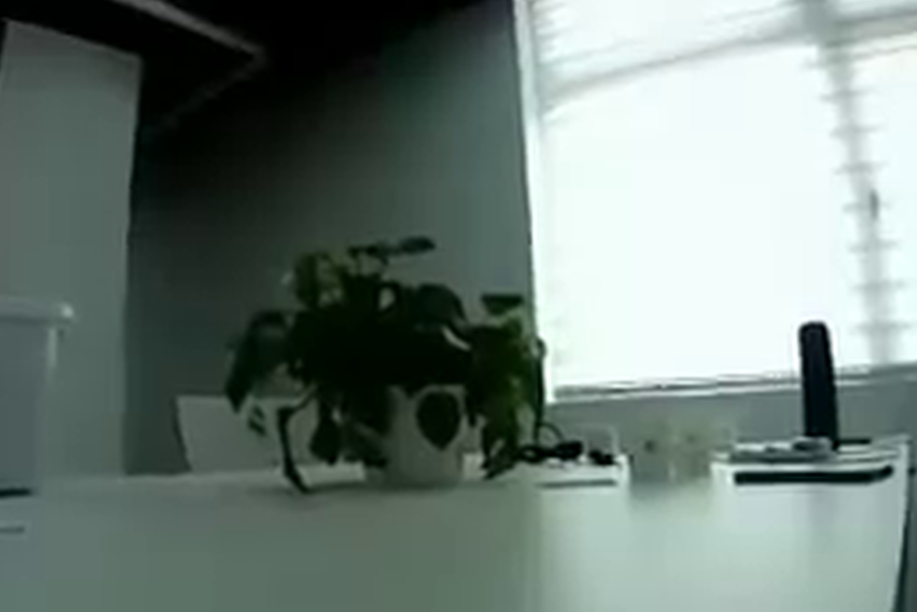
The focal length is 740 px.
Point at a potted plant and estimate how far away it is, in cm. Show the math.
Position in the image: (407, 375)
Endpoints: (232, 367), (540, 358)
Span in the image = sqrt((540 - 232)**2 + (367 - 358)**2) = 308 px
Actual span ~ 38.9 cm
Distance from the camera = focal length * actual span / span in the image = 740 * 38.9 / 308 = 93.5 cm
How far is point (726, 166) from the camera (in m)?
2.21
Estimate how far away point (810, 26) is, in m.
2.01
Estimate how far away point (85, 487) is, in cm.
92.0
